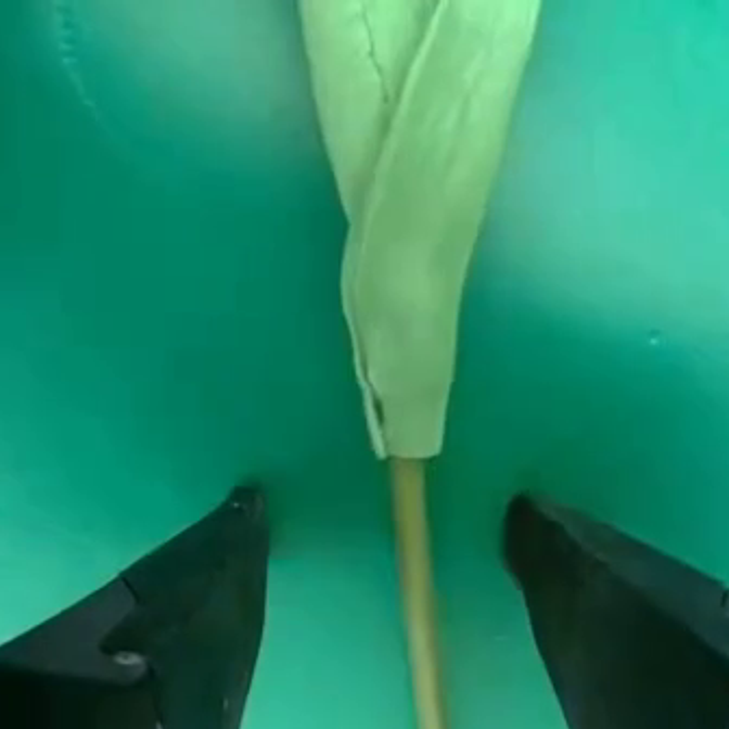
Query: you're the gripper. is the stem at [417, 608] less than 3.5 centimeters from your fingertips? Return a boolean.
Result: True
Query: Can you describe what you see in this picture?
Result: Two dark gripper fingers reach in from the bottom corners on either side of a thin yellowish stick, whose upper end goes into a pale green, overlapping leaf-like wrap, all against a glossy green surface.
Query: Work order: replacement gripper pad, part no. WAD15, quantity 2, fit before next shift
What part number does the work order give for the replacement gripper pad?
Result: WAD15
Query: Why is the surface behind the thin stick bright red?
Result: It isn't red; it's green.
